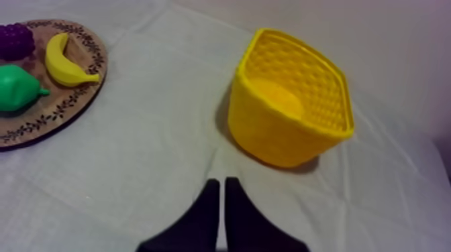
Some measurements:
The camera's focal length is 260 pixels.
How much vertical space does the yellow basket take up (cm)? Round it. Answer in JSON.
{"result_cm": 11}
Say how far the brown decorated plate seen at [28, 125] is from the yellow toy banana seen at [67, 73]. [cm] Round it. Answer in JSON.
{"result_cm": 9}
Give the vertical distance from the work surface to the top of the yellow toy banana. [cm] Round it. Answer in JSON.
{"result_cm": 3}
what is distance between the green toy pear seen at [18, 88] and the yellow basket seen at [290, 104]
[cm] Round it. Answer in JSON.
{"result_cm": 45}
